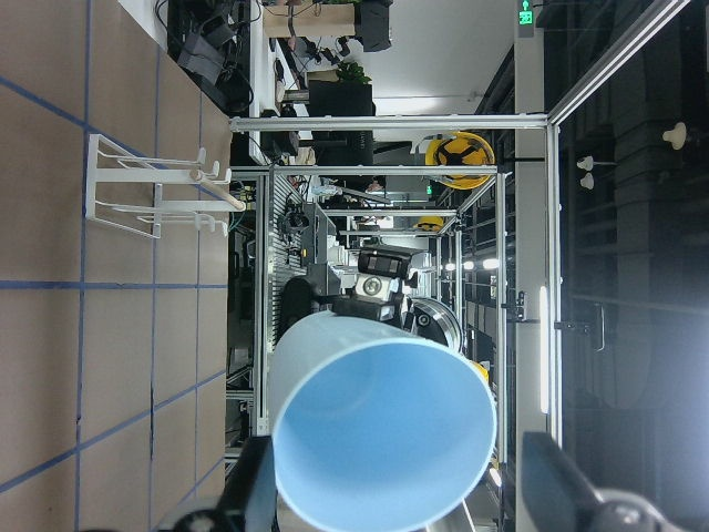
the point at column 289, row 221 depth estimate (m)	2.22
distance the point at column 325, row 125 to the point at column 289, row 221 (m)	0.84
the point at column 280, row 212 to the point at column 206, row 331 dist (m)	0.97
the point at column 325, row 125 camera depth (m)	1.43
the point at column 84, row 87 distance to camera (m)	0.76
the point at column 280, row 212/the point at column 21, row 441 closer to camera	point at column 21, row 441
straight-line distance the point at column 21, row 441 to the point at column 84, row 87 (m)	0.50
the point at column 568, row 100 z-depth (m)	1.24
